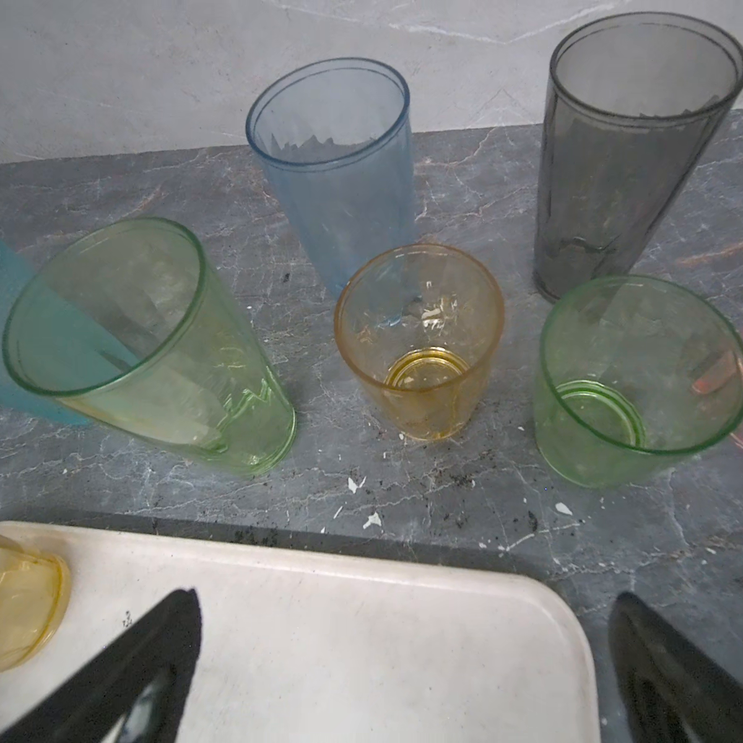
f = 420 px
Is the tray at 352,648 rightward of where the gripper currently is? Write 1 for yes and 0 for no. 0
Is the short green tumbler at 641,426 rightward of where the gripper currently is? Write 1 for yes and 0 for no. 1
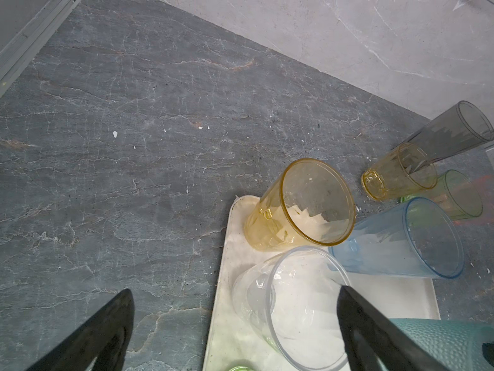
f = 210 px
Is the beige tray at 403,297 rightward of where the gripper currently is? Write 1 for yes and 0 for no. 1
